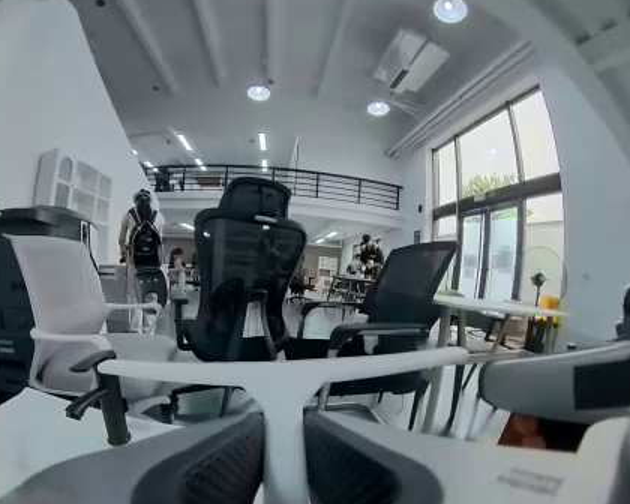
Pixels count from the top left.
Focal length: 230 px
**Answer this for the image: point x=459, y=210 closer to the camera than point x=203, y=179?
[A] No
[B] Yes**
[B] Yes

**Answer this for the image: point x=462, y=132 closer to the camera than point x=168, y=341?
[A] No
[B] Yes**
[A] No

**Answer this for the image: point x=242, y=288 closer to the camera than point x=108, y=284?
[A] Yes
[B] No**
[A] Yes

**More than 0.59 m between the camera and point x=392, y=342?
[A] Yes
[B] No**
[A] Yes

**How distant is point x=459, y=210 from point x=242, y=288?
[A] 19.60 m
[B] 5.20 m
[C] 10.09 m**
[B] 5.20 m

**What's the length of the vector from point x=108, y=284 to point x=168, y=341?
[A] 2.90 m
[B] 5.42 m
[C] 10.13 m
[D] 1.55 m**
[D] 1.55 m

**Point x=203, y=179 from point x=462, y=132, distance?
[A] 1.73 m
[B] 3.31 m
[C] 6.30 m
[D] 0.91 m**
[C] 6.30 m

